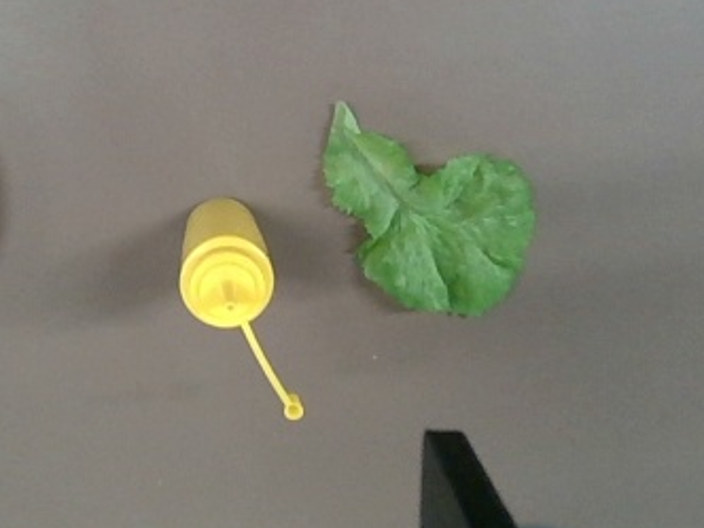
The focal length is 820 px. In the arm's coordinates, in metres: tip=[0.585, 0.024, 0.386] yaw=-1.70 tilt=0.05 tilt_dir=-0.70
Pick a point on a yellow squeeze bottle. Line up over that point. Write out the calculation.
Yellow squeeze bottle: at (225, 261)
Spot straight below the gripper: (206, 194)
Error right in the picture ≈ 0.010 m
Error up in the picture ≈ -0.015 m
Picture right, in the arm's axes = (cos(yaw), sin(yaw)) = (cos(-1.70), sin(-1.70)) = (-0.129, -0.992)
Picture up, in the arm's axes = (-sin(yaw), cos(yaw)) = (0.992, -0.129)
Move = error right × picture right + error up × picture up = 0.010 × (-0.129, -0.992) + (-0.015) × (0.992, -0.129) = (-0.016, -0.008) m
New position = tip + move = (0.585, 0.024) + (-0.016, -0.008) = (0.569, 0.016) m
Length of the move = √((-0.016)² + (-0.008)²) = 0.018 m
Lined up to begin with (within 0.02 m)? 0.018 < 0.02, so yes
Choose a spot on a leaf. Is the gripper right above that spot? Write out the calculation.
Leaf: at (452, 230)
Spot straight below the gripper: (206, 194)
Error right in the picture ≈ 0.164 m
Error up in the picture ≈ -0.025 m
Picture right, in the arm's axes = (cos(yaw), sin(yaw)) = (cos(-1.70), sin(-1.70)) = (-0.129, -0.992)
Picture up, in the arm's axes = (-sin(yaw), cos(yaw)) = (0.992, -0.129)
Move = error right × picture right + error up × picture up = 0.164 × (-0.129, -0.992) + (-0.025) × (0.992, -0.129) = (-0.046, -0.159) m
New position = tip + move = (0.585, 0.024) + (-0.046, -0.159) = (0.539, -0.135) m
Length of the move = √((-0.046)² + (-0.159)²) = 0.166 m
Lined up (within 0.02 m)? 0.166 ≥ 0.02, so no
